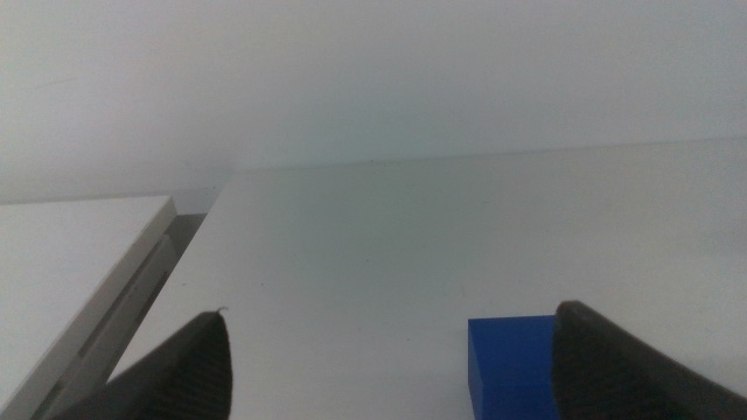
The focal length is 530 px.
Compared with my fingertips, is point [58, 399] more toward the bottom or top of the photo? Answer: Bottom.
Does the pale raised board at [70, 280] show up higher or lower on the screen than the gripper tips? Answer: Higher.
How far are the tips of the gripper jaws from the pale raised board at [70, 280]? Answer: About 0.437 m.
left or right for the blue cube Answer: Right.
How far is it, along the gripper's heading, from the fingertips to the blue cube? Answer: About 0.127 m.
